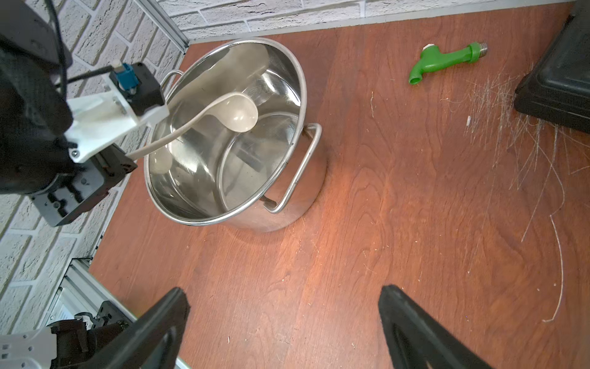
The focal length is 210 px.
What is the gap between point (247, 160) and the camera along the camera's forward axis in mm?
447

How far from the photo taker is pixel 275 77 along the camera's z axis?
1.203 ft

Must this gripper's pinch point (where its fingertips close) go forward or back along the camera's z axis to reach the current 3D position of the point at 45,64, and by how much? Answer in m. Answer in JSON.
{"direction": "forward", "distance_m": 0.032}

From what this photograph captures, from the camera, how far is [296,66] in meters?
0.257

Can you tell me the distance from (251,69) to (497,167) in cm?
40.7

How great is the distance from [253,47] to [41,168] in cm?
29.6

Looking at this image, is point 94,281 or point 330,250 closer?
point 330,250

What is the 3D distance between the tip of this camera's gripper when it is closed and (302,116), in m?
0.184

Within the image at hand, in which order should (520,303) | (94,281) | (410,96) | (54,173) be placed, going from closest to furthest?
(54,173) < (520,303) < (410,96) < (94,281)

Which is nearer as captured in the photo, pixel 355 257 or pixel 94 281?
pixel 355 257

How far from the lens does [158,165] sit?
1.180ft

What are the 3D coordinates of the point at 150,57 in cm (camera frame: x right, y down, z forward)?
(-43.2, -36.9, 66.4)

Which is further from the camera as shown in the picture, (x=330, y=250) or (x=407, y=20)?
(x=407, y=20)

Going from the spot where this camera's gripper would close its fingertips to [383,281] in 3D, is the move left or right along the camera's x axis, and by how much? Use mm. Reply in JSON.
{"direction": "right", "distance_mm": 143}

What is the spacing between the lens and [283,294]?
348mm

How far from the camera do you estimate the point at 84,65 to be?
53.6cm

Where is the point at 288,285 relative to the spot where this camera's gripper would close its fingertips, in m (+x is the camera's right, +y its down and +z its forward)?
(0.004, 0.113, 0.254)

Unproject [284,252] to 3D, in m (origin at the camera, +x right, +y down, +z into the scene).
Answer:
(-0.002, 0.118, 0.367)

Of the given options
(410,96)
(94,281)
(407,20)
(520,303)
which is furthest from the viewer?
(94,281)

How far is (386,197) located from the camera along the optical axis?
332 millimetres

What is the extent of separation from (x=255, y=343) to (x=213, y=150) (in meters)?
0.349

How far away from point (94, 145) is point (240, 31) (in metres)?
0.592

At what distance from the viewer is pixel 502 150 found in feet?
0.966

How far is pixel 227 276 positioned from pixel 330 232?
0.694ft

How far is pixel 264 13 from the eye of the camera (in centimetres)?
54.7

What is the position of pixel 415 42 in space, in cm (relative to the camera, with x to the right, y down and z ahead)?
(24.8, -24.6, 39.4)

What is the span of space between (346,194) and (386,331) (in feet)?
0.895
